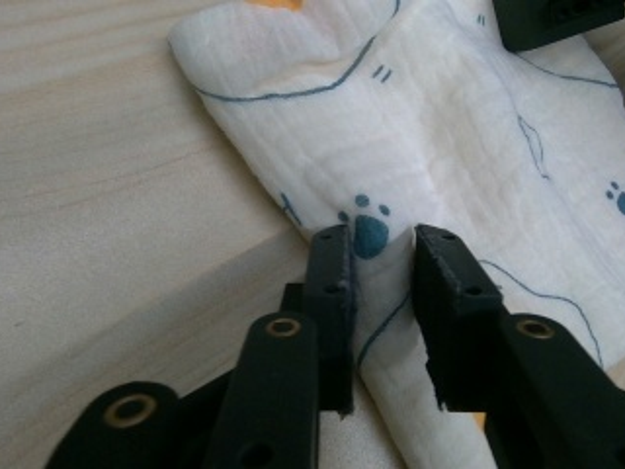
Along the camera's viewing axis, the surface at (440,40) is 126 millimetres out.
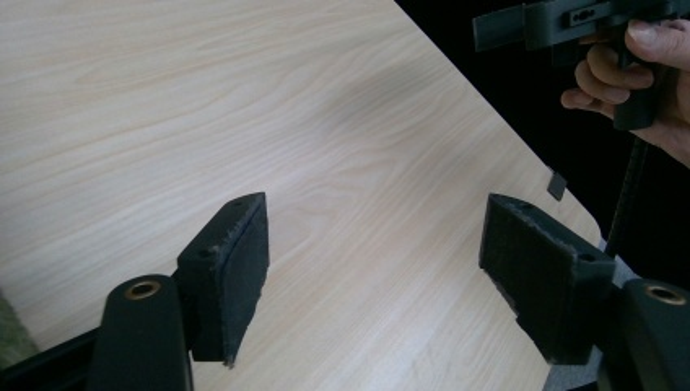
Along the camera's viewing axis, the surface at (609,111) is 286 millimetres out.
